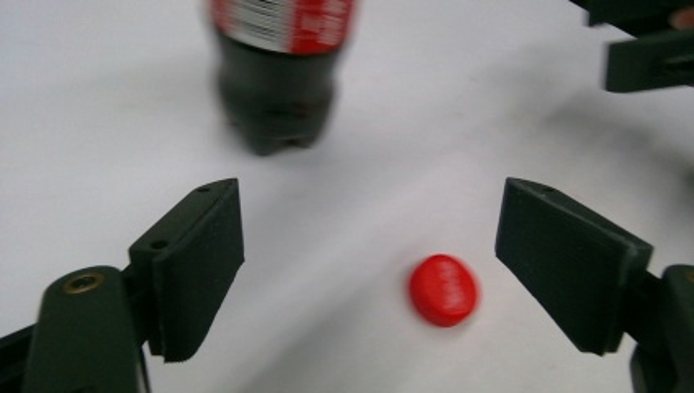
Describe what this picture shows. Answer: A gripper's two dark jaws are open above a white surface with a small red bottle cap between them and a dark bottle with a red label standing behind, while another dark object juts in at the top right.
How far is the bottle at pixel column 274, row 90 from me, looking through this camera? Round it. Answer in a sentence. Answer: The camera is separated from the bottle at pixel column 274, row 90 by 6 inches.
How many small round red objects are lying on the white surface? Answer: There is one.
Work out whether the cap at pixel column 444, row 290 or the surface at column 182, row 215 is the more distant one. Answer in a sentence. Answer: As for the cap at pixel column 444, row 290 and the surface at column 182, row 215, the farther away is the cap at pixel column 444, row 290.
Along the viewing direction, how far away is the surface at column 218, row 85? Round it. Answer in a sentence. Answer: The z-distance from the camera to the surface at column 218, row 85 is 7 inches.
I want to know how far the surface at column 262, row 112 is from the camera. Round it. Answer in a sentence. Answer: Looking through the camera, the surface at column 262, row 112 is about 6 inches away.
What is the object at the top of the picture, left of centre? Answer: It is a bottle of dark liquid with a red label.
